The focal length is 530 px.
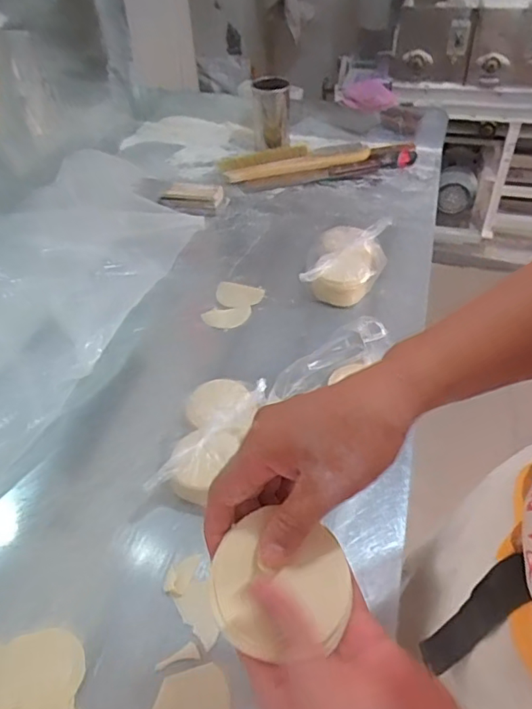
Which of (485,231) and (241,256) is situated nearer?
(241,256)

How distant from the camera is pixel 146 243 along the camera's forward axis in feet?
3.169

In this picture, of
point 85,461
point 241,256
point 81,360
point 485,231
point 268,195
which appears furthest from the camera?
point 485,231

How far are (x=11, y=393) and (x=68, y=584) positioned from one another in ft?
0.966

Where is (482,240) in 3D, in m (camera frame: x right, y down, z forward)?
(1.065, -0.560, 2.582)

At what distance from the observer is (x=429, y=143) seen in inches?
55.98

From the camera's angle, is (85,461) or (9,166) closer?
(85,461)

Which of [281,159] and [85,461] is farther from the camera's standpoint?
[281,159]

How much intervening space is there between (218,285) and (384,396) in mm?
690

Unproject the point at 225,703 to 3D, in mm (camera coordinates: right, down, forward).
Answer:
(-38, 333, 501)

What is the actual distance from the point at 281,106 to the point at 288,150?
0.124 metres

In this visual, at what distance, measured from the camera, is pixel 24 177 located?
101.6cm

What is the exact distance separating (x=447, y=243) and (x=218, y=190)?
1690mm

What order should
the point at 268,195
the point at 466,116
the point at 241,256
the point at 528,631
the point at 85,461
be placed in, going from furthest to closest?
1. the point at 466,116
2. the point at 268,195
3. the point at 241,256
4. the point at 85,461
5. the point at 528,631

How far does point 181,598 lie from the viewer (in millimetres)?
575

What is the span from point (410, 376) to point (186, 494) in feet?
1.297

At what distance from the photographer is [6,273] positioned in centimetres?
82.7

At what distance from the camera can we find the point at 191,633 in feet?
1.810

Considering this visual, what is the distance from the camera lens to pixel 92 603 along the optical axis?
0.584 m

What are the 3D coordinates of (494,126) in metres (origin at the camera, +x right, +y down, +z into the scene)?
(0.942, -0.939, 2.168)

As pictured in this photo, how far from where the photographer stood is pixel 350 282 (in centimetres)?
89.7

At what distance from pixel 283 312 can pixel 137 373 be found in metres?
0.272

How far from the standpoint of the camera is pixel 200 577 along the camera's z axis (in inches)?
23.09
